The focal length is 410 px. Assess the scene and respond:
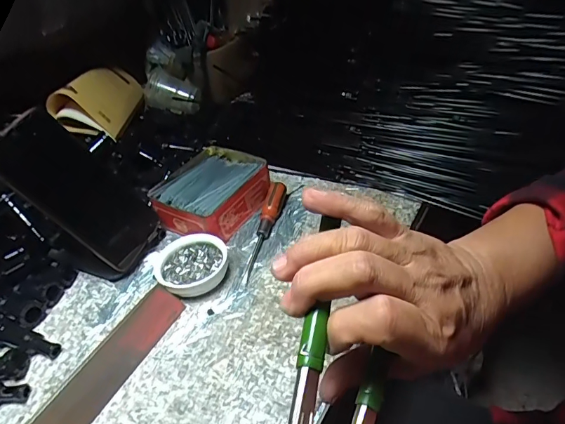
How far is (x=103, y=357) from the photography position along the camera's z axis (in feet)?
1.21

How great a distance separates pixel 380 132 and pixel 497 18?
21.7 cm

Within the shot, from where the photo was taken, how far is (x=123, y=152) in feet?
1.88

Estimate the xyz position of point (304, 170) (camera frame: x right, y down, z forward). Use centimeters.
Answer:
(3.1, -5.6, 56.7)

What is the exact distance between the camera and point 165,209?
488 millimetres

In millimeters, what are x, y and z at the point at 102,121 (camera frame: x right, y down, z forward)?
(-244, -123, 590)

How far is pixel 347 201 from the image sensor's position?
0.21 m

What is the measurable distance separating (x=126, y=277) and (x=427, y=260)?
0.36 m

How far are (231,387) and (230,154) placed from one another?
1.010 feet

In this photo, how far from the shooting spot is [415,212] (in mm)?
480

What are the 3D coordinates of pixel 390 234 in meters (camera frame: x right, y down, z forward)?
(0.058, 0.012, 0.217)

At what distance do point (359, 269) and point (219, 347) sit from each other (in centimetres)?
24.0

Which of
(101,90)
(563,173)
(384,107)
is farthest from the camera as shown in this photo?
(101,90)

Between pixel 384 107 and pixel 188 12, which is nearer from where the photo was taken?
pixel 384 107

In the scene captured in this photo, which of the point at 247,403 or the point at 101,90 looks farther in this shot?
the point at 101,90

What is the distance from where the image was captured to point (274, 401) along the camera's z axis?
0.33 metres

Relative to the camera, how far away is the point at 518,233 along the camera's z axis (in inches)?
10.48

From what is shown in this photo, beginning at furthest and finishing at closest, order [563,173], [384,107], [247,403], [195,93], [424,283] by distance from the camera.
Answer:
[195,93], [384,107], [247,403], [563,173], [424,283]

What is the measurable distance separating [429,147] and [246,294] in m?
0.30

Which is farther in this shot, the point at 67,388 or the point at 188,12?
the point at 188,12

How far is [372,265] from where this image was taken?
0.601ft

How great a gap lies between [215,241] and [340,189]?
181mm

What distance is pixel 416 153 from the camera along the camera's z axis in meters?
0.53
